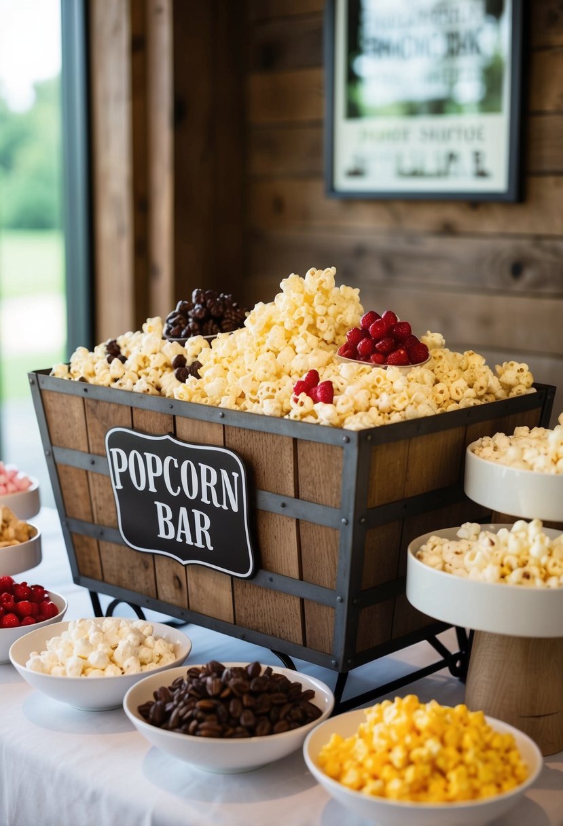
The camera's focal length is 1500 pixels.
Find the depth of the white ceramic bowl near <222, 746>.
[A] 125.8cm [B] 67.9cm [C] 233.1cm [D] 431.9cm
[A]
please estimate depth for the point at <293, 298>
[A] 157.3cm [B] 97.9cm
[A]
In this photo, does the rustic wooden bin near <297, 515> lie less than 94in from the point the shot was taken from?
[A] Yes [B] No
[A]
